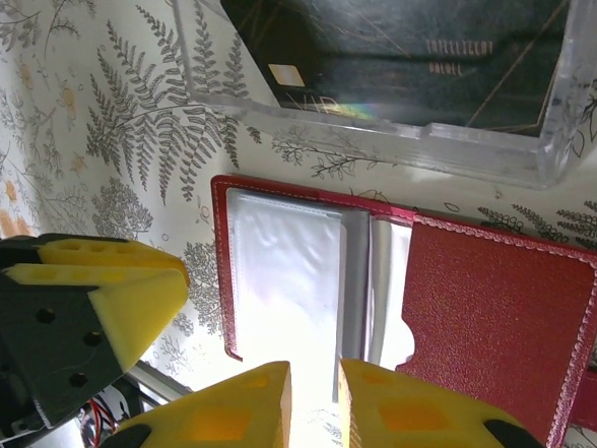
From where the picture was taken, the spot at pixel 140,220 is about 254 millimetres away.
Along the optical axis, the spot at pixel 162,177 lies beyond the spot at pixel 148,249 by 33 millimetres.
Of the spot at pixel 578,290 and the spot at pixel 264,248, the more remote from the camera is the spot at pixel 264,248.
